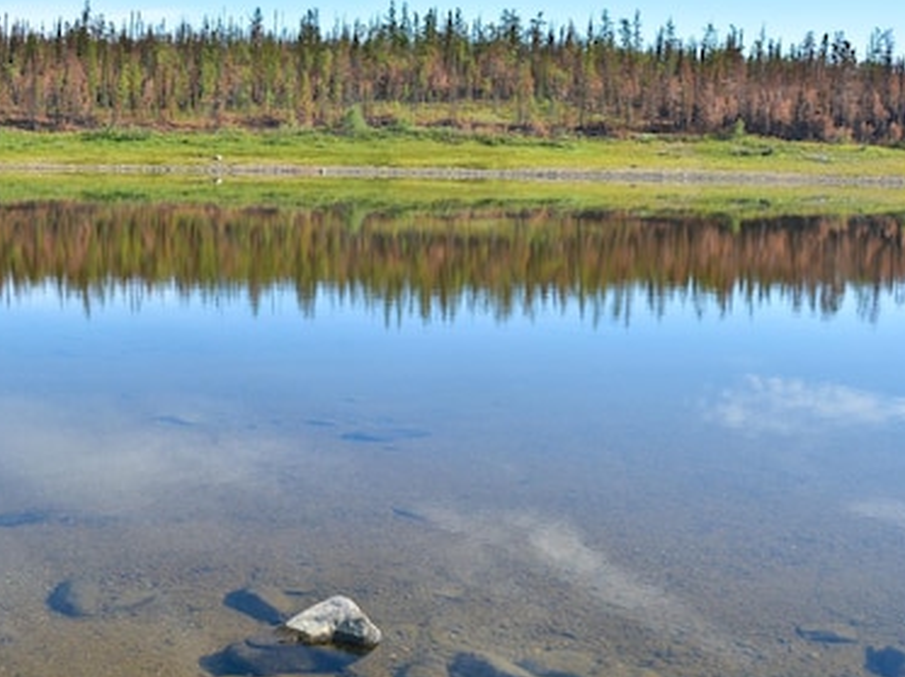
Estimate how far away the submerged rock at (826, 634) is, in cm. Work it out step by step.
Edges: (797, 633), (856, 637)
True size ~ 39.6 cm
Size in pixels = sqrt((856 - 797)**2 + (637 - 633)**2) = 59 px
Focal length ~ 1190 px
Depth = focal length * true size / size in pixels = 1190 * 39.6 / 59 = 798.7 cm
